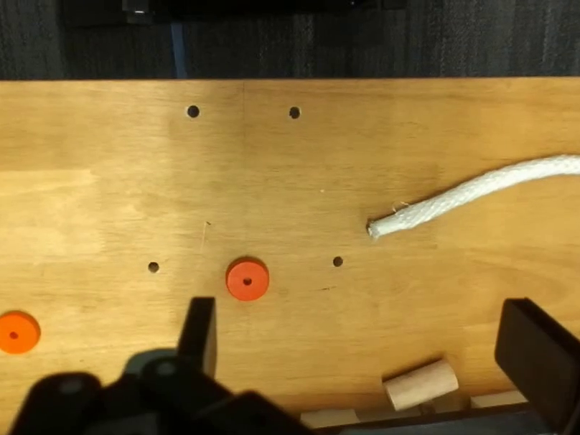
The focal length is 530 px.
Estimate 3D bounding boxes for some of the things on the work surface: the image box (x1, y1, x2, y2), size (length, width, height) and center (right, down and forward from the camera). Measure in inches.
- wooden cylinder: [383, 359, 459, 411], [2.5, 1.0, 0.9], [4.8, 6.2, 19.4] in

